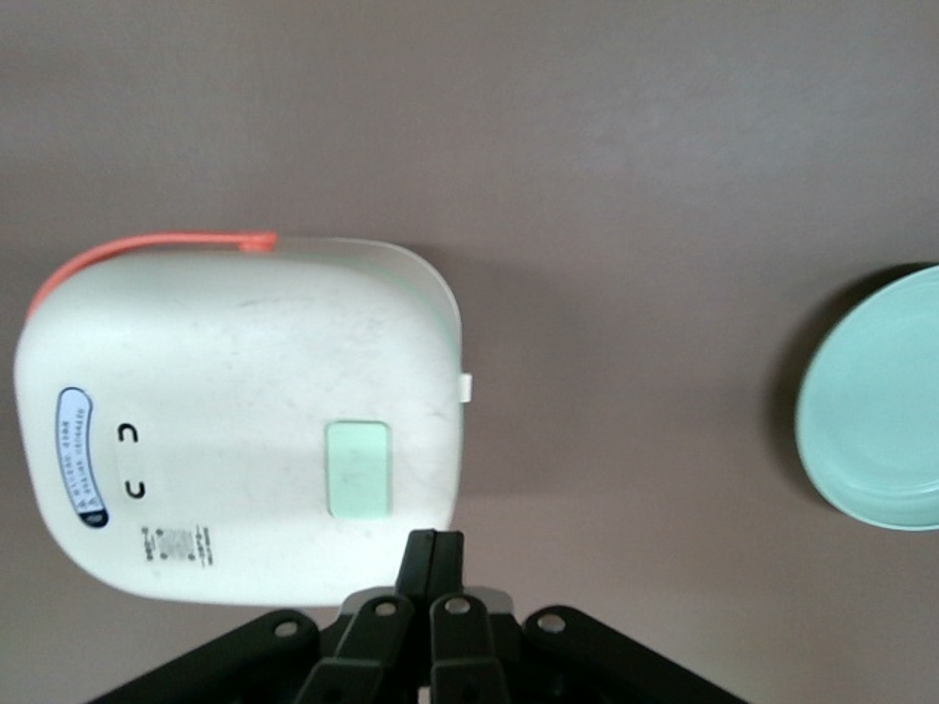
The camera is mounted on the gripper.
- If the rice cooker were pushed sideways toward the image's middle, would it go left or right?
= right
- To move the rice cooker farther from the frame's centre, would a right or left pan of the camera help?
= right
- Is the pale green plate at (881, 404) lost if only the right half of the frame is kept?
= no
